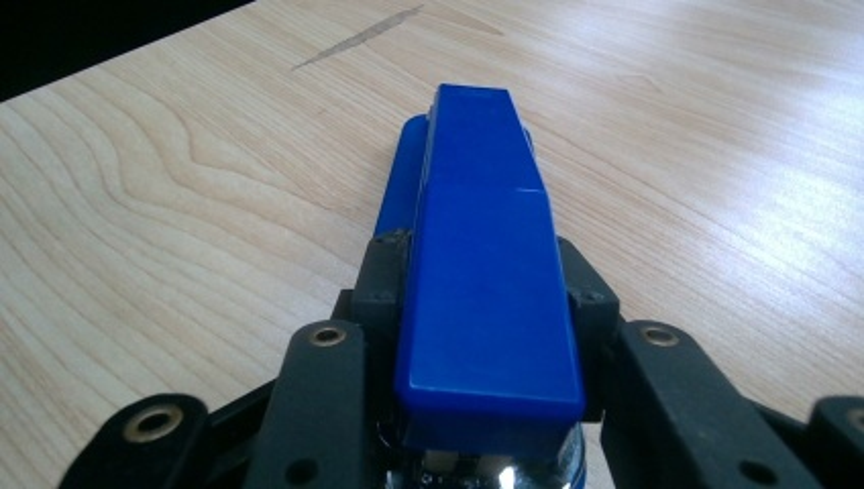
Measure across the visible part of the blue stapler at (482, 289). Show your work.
Actual size ≈ 2.8 cm
Edge pixels: (403, 298), (563, 280)
Size in the image = √((563 − 403)² + (298 − 280)²) = 161 px
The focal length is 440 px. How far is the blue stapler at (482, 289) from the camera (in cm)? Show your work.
Distance = focal length × actual size ÷ size in the image = 440 × 2.8 ÷ 161 = 7.7 cm
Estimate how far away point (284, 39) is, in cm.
22.2
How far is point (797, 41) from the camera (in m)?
0.24
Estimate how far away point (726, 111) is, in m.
0.20
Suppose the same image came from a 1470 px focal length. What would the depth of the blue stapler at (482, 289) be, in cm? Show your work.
Distance = focal length × actual size ÷ size in the image = 1470 × 2.8 ÷ 161 = 25.6 cm
